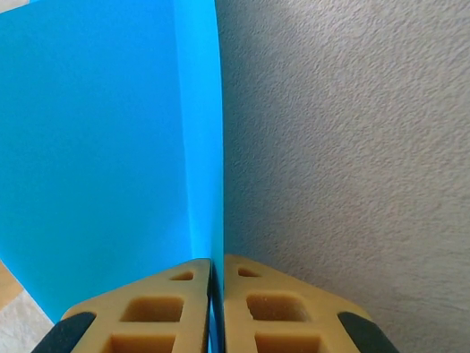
the teal paper sheet seen at [76, 115] side-to-side offset:
Left: 4 cm.
the teal paper sheet seen at [76, 115] up/down from approach axis (gripper frame):
Up: 3 cm.
